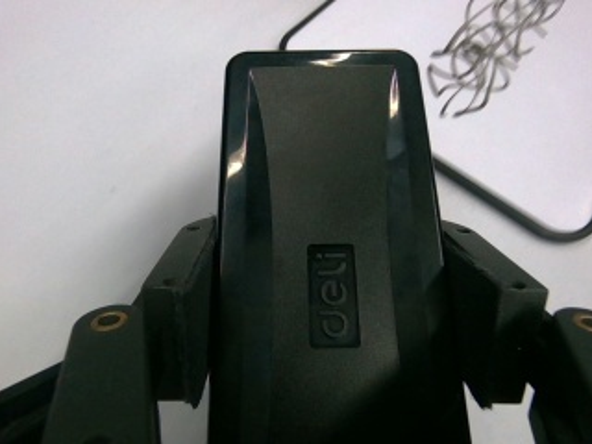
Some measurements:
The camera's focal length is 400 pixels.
Give me the range from the camera to the black eraser block @ [326, 250]. Roughly is fine. Spell it out.
Answer:
Eight centimetres
please estimate depth for the surface at [41, 341]
Roughly is fine. Spell it out.
Answer:
Fourteen centimetres
Quick one: depth of the surface at [213, 278]? Roughly is fine. Spell it out.
Answer:
Eight centimetres
How far into the scene is the surface at [24, 209], counting from the camera? Roughly is fine. Spell it out.
Answer:
Sixteen centimetres
How far away from the viewer does the surface at [309, 219] sit? Roughly is fine. Spell it out.
Answer:
Eight centimetres
I'd like to know the distance between the surface at [41, 341] and the black eraser block @ [326, 250]. Roughly is fine. Spell it out.
Answer:
Twelve centimetres
i need the depth for the surface at [121, 49]
Roughly is fine. Spell it out.
Answer:
Twenty centimetres
